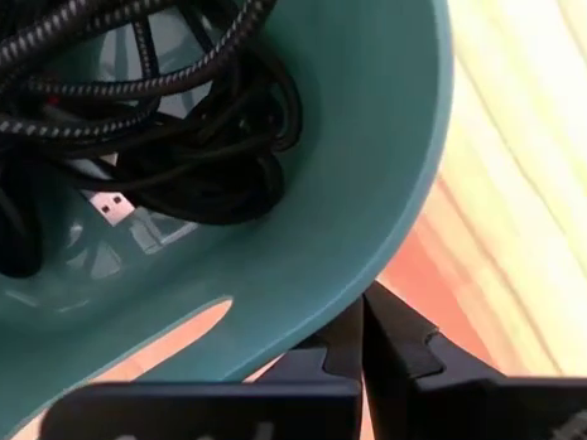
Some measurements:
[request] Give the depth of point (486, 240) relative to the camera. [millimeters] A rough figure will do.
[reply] 194
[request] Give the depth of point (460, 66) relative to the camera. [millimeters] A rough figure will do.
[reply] 187
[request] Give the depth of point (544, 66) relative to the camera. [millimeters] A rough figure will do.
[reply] 189
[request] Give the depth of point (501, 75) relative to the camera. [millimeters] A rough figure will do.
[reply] 188
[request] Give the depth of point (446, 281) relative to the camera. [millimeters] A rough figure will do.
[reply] 194
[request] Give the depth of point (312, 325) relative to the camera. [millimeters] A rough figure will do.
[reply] 74
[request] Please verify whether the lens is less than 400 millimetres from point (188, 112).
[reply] Yes
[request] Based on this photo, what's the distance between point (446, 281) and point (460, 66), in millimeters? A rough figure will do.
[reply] 103
